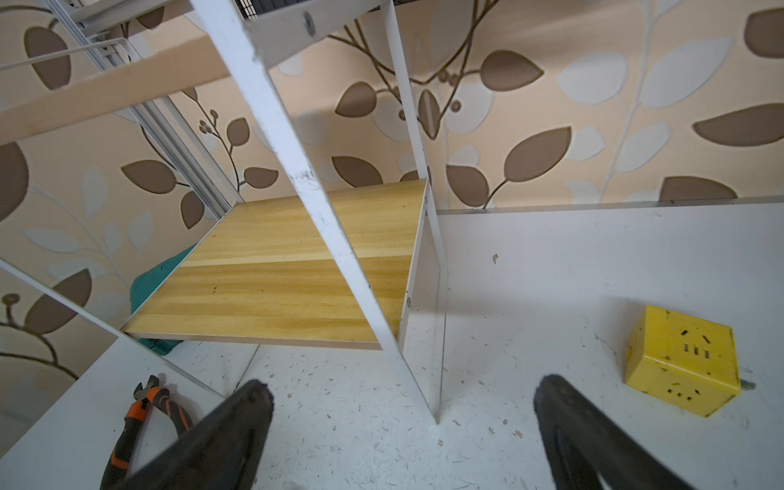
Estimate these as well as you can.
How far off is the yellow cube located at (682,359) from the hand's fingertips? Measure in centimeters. 28.1 centimeters
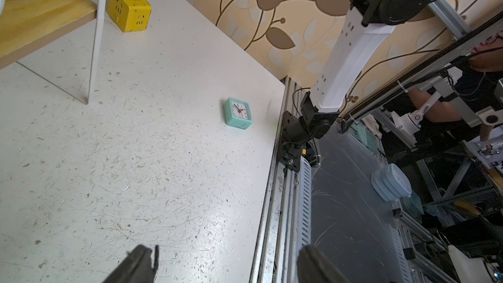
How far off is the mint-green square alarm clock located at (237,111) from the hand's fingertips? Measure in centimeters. 41.0 centimeters
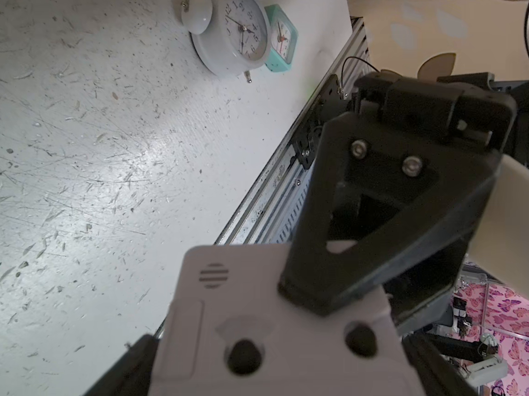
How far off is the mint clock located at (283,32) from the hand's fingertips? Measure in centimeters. 40.0 centimeters
